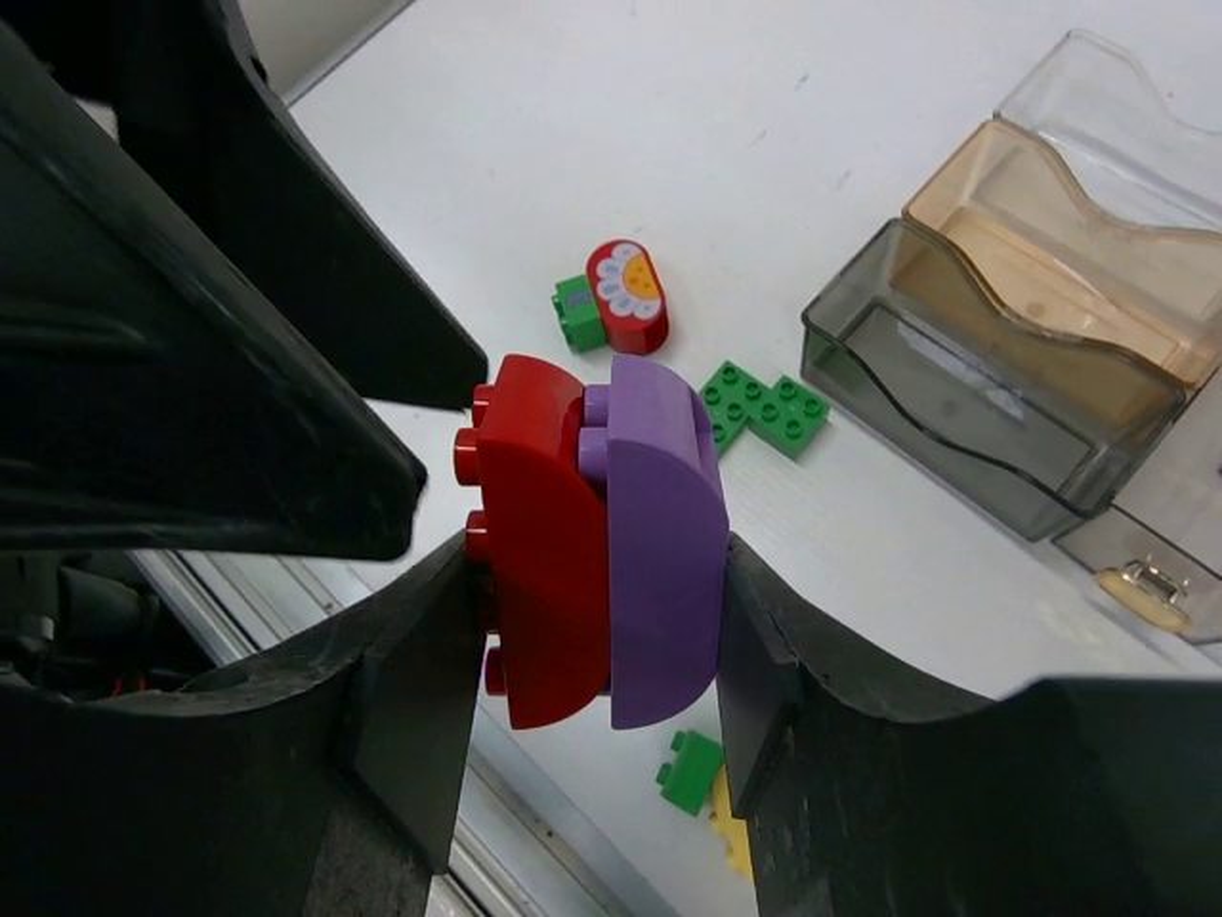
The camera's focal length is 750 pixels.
To make the red brick at <526, 554> as far from the camera as the green brick at <692, 768>, which way would the red brick at <526, 554> need to move, toward the camera or away from the camera?
Answer: Away from the camera.
Using a heat-style depth colormap where near is light and far is dark, would the red brick at <526, 554> or the green brick at <692, 768> be the lighter patch? Answer the red brick at <526, 554> or the green brick at <692, 768>.
Answer: The red brick.
